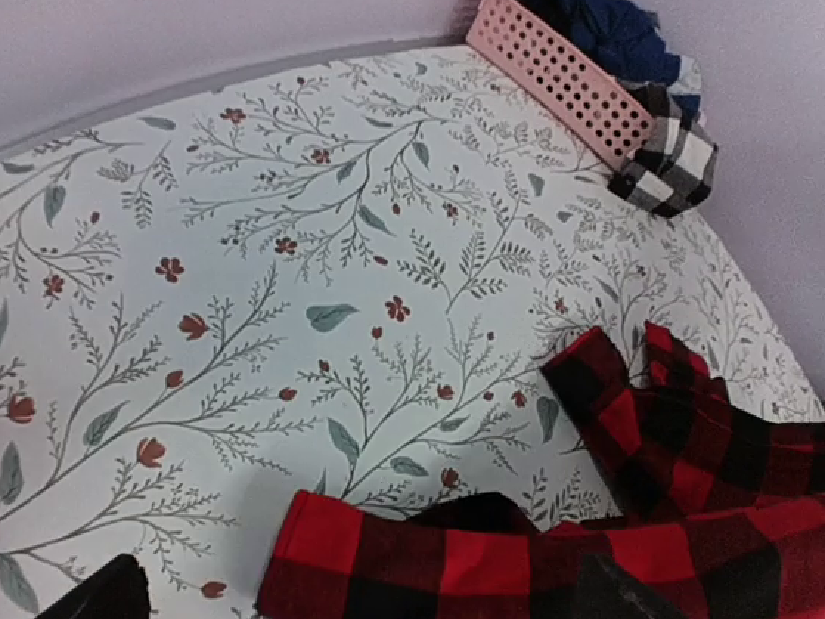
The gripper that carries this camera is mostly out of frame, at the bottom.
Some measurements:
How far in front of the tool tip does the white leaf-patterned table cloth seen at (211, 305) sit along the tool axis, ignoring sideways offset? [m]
0.197

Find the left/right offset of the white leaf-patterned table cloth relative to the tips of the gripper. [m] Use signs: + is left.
0.086

